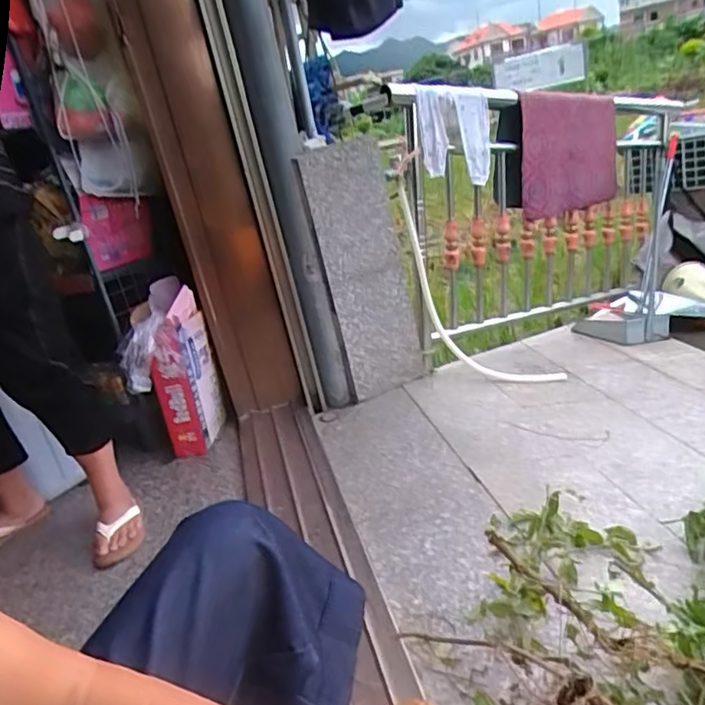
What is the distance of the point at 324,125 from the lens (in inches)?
65.05

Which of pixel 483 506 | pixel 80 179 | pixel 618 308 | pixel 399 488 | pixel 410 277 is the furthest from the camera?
pixel 618 308

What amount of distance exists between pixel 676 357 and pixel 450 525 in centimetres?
105.8

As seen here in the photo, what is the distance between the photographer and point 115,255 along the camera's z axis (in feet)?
5.306

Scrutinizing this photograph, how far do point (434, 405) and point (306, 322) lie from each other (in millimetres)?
406

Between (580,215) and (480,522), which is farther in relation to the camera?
(580,215)

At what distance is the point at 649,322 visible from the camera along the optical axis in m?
1.942

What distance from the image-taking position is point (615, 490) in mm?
1184

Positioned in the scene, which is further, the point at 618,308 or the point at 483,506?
the point at 618,308

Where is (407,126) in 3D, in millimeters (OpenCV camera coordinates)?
(148, -611, 1635)

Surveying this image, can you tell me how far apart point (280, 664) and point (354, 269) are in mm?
1195

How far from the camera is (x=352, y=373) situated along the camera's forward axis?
164.5 centimetres

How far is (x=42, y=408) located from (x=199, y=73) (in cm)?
86.3

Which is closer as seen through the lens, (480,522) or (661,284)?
(480,522)

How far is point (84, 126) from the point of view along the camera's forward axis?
1.428m

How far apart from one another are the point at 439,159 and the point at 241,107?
0.536m

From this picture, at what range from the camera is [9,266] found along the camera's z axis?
1.142 metres

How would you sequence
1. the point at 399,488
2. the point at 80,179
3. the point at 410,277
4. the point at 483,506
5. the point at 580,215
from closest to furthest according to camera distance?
1. the point at 483,506
2. the point at 399,488
3. the point at 80,179
4. the point at 410,277
5. the point at 580,215

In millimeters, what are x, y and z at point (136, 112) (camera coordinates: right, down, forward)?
(-528, -588, 1479)

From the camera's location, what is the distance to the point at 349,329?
1615 mm

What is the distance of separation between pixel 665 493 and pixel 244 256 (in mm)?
1136

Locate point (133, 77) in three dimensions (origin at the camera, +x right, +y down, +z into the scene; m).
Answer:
(-0.525, -0.661, 1.448)

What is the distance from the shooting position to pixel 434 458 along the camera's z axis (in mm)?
1344
